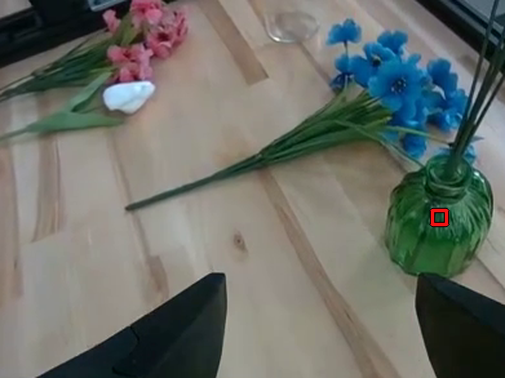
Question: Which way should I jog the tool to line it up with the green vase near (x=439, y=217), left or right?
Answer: Right

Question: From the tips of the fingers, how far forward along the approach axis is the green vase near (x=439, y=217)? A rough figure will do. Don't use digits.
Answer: One hundred thirty-seven millimetres

